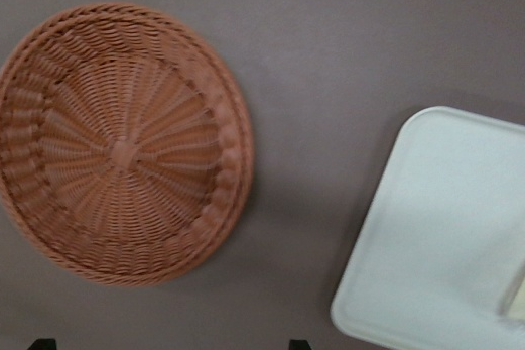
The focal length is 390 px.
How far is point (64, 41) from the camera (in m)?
0.40
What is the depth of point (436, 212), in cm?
40.9
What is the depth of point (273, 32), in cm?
39.7
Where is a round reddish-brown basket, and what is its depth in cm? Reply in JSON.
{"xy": [120, 132], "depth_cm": 44.3}
